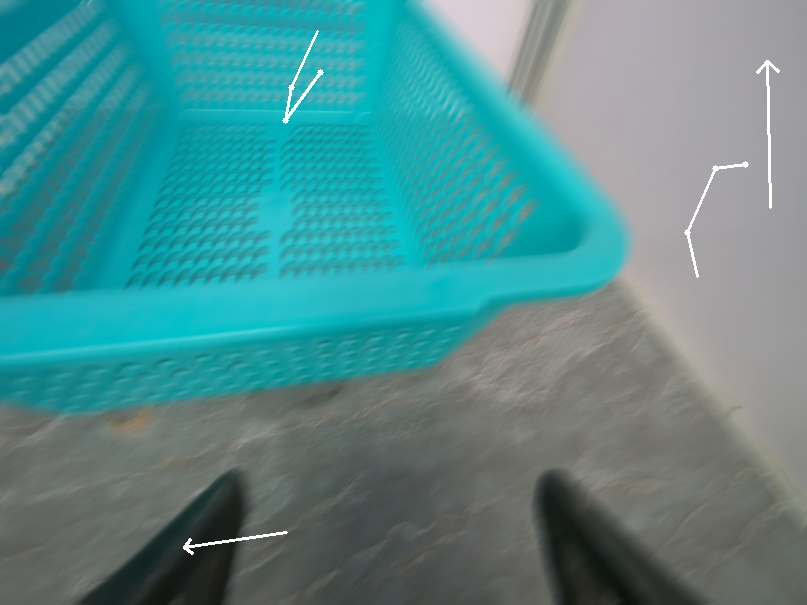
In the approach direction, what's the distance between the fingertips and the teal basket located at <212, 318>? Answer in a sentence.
The remaining forward travel before the fingers are even with the teal basket located at <212, 318> is 0.006 meters.
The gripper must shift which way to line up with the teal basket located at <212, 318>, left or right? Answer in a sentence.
The side of the gripper that the teal basket located at <212, 318> is on is the left.
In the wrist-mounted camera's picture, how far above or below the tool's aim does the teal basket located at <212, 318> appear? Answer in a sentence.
In the gripper's own frame, the teal basket located at <212, 318>'s up/down displacement from the approach line is 0.048 meters up.
